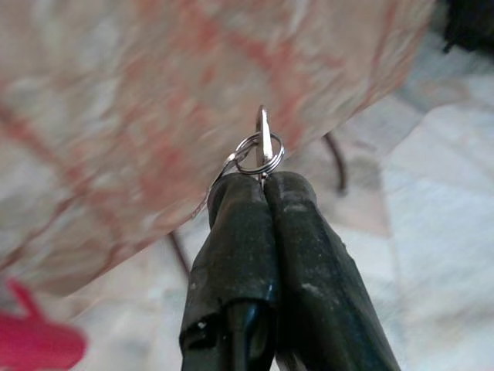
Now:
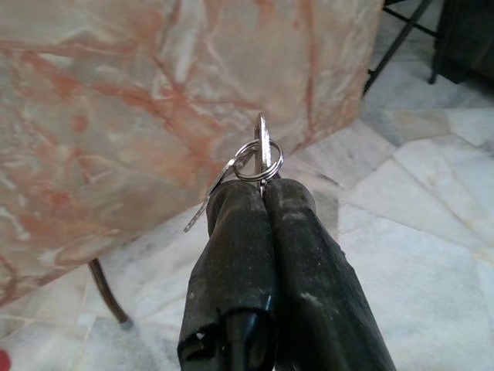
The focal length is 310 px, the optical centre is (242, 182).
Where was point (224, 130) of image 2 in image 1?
[310, 88]
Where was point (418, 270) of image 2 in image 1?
[461, 222]
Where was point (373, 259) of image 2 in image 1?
[419, 215]
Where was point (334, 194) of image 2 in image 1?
[374, 159]
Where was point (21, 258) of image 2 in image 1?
[128, 222]
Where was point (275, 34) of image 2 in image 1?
out of view
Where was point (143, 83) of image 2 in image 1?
[265, 35]
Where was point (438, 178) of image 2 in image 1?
[467, 138]
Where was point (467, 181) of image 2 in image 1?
[493, 140]
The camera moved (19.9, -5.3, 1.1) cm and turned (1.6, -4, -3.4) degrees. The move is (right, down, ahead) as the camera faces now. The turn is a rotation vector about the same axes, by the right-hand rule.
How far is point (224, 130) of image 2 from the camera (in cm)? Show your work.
In image 1: (310, 88)
Lens distortion: small
Corrected for the turn = (310, 88) rotated by (-1.6, 4, 3.4) degrees = (338, 101)
Disparity in x = 338 − 224 = 114 px
Pixels from centre = 338 − 242 = 96 px
Depth = (focal length × move right − pixels from centre × move ahead) ÷ disparity = (310 × 19.9 − 96 × 1.1) ÷ 114 = (6169 − 105.6) ÷ 114 = 6063.4 ÷ 114 = 53.2 cm
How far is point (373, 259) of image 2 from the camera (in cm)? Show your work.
In image 1: (419, 215)
Lens distortion: small
Corrected for the turn = (419, 215) rotated by (-1.6, 4, 3.4) degrees = (447, 237)
Disparity in x = 447 − 373 = 74 px
Pixels from centre = 447 − 242 = 205 px
Depth = (focal length × move right − pixels from centre × move ahead) ÷ disparity = (310 × 19.9 − 205 × 1.1) ÷ 74 = (6169 − 225.5) ÷ 74 = 5943.5 ÷ 74 = 80.3 cm
